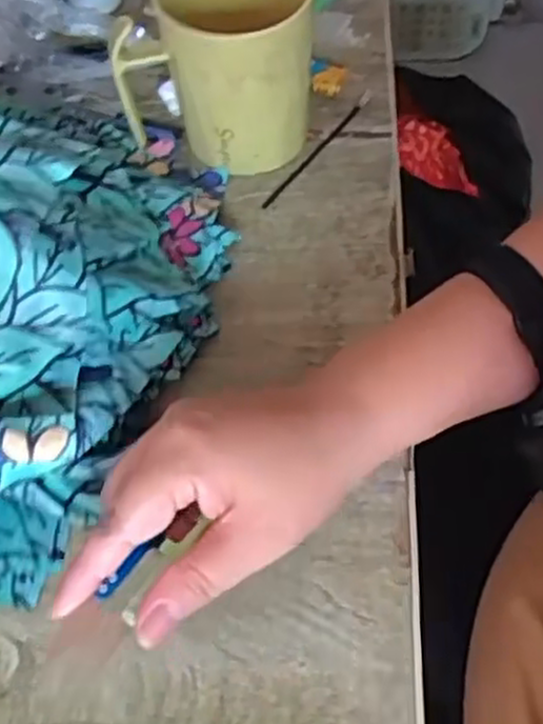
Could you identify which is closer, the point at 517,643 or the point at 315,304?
the point at 517,643

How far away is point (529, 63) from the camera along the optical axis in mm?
1516

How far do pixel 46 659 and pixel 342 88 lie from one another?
0.355 m

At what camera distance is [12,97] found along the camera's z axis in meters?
0.498

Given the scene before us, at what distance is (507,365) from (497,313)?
0.023 meters

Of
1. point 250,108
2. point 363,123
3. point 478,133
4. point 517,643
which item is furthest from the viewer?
point 478,133

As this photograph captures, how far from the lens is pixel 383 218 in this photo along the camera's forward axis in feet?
1.453

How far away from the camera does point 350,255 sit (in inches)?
16.95

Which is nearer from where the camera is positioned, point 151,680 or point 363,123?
point 151,680

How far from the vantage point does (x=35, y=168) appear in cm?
37.1

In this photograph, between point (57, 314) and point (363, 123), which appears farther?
point (363, 123)

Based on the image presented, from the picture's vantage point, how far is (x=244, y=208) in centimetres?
45.2

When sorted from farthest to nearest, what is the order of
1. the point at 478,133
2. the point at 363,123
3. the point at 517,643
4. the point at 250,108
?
the point at 478,133 → the point at 363,123 → the point at 250,108 → the point at 517,643

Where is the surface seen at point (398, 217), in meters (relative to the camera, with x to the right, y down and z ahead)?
(0.072, -0.083, 0.441)

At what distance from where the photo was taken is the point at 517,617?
32.6cm

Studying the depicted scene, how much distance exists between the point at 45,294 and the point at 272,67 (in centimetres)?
16.3

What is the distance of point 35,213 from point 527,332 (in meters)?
0.227

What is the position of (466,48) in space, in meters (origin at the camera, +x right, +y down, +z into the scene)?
(0.396, -0.633, 1.527)

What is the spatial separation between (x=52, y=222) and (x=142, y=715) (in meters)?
0.209

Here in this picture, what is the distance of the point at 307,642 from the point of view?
342 mm

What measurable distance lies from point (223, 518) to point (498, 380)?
0.130m

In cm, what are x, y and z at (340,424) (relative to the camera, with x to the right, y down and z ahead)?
(2.8, 2.3, 32.1)

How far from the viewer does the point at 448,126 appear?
0.972 metres
